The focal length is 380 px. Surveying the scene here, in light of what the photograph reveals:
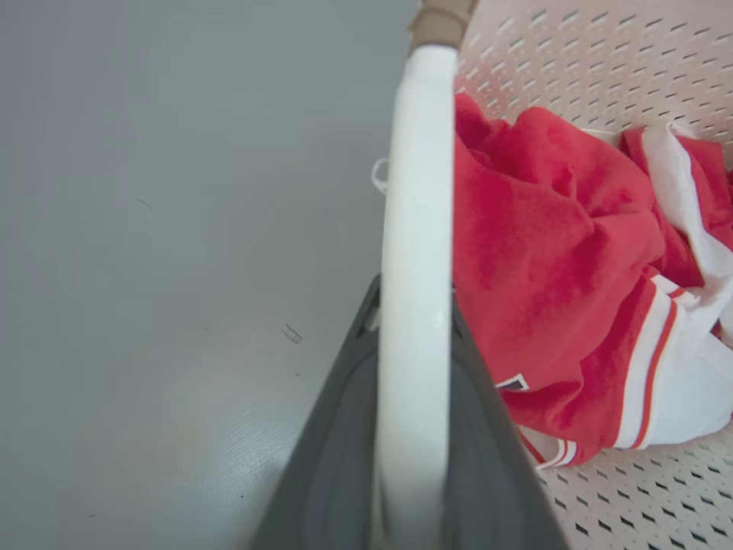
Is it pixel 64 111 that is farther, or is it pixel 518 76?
pixel 64 111

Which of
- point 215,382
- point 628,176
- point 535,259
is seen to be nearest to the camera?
point 535,259

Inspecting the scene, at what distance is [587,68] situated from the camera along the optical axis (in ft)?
0.541

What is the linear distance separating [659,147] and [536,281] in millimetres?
143

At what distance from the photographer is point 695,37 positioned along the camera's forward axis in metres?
0.146

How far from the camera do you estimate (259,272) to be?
0.321 metres

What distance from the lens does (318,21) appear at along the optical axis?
1.288 ft

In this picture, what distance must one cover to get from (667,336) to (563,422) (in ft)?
0.203

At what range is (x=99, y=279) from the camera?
30.1 cm

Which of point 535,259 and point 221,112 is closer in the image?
point 535,259

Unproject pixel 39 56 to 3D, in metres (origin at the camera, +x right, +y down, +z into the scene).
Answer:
(-0.313, -0.209, 0.352)

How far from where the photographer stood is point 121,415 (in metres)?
0.291

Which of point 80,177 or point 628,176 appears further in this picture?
point 80,177

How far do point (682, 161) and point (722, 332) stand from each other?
0.098 metres

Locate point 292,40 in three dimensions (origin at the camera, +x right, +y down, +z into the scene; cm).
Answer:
(-7.8, -24.4, 38.3)

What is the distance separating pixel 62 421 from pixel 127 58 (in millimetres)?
329

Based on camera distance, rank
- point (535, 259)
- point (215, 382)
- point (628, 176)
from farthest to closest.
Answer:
point (215, 382) > point (628, 176) > point (535, 259)

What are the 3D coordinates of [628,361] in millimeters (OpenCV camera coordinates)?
(115, 39, 155)

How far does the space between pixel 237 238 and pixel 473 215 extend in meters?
0.258

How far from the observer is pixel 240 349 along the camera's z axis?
0.997 feet

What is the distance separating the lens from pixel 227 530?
0.280 metres

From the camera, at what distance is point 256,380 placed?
29.7 cm

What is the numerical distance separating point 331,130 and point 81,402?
29.6cm
